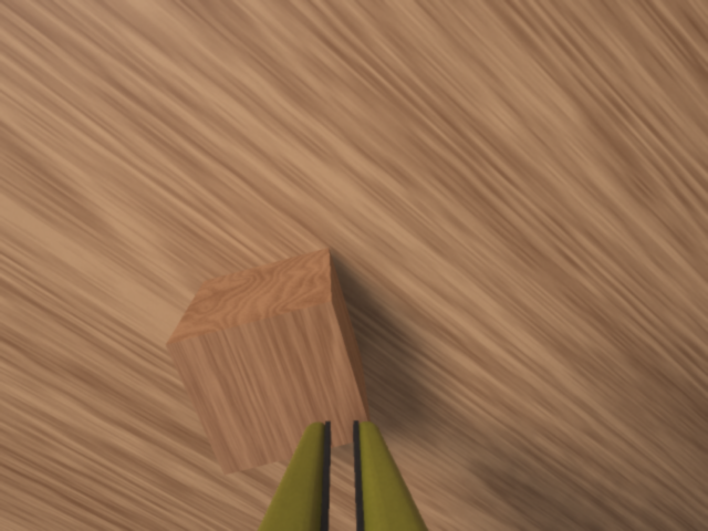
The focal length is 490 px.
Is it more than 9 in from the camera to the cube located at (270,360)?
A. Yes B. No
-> B
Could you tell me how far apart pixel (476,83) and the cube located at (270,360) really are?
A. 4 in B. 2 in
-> A
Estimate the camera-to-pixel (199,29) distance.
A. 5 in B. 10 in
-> A
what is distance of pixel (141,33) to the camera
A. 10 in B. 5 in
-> B
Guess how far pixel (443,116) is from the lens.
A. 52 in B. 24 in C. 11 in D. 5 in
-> D
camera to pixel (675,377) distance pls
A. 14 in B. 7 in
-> B
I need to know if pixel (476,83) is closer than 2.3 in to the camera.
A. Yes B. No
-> B
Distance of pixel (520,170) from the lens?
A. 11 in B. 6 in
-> B
